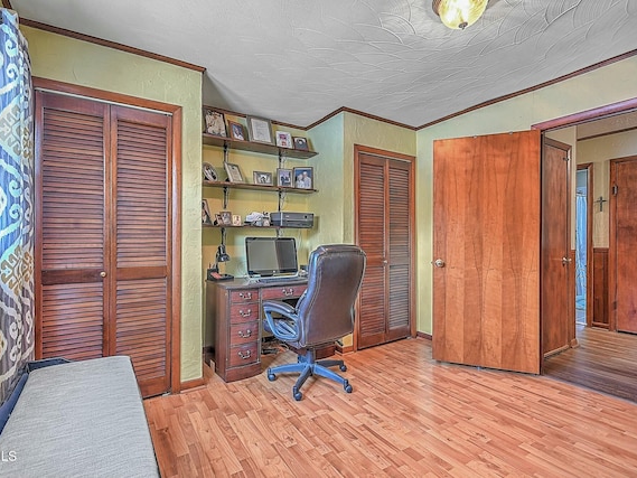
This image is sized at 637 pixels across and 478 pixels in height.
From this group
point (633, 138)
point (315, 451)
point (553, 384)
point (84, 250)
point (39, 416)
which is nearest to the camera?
point (39, 416)

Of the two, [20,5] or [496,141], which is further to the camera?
[496,141]

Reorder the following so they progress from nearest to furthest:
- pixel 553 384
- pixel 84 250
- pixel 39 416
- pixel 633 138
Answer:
pixel 39 416 → pixel 84 250 → pixel 553 384 → pixel 633 138

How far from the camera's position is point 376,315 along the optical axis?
11.6 ft

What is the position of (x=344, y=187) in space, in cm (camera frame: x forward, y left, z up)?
(326, -26, 51)

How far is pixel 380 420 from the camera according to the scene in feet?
6.82

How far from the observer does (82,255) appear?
2.10 m

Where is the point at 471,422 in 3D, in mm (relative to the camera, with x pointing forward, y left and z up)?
(2051, -959, -1149)

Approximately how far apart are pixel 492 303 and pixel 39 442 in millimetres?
3040

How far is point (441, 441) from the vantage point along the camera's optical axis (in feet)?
6.11

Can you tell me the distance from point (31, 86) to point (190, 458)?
2281 mm

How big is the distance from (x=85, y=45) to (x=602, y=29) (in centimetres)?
325

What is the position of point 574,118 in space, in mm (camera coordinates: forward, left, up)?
(2589, -2018, 952)

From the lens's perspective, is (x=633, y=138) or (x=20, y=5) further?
(x=633, y=138)

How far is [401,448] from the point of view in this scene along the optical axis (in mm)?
1803

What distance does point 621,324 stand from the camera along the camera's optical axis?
13.0ft

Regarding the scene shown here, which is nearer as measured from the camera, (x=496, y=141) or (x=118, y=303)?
(x=118, y=303)

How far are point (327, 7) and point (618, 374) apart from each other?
3566 millimetres

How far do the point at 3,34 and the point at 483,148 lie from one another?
316 centimetres

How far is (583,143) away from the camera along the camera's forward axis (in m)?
4.28

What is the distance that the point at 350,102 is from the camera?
3103 millimetres

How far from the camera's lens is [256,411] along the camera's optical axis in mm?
2190

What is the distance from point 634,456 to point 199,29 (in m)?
3.42
